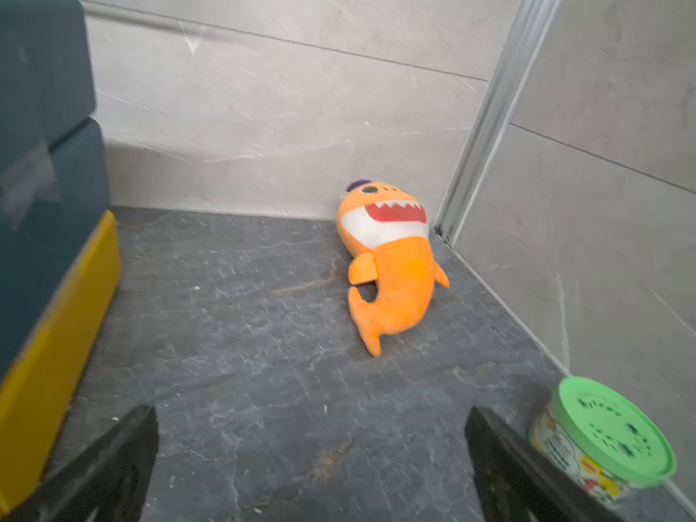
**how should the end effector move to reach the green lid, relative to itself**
19.9 centimeters to the right, then 12.6 centimeters down, then 8.4 centimeters forward

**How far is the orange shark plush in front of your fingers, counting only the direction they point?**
About 23.8 centimeters

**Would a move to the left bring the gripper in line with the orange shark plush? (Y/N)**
N

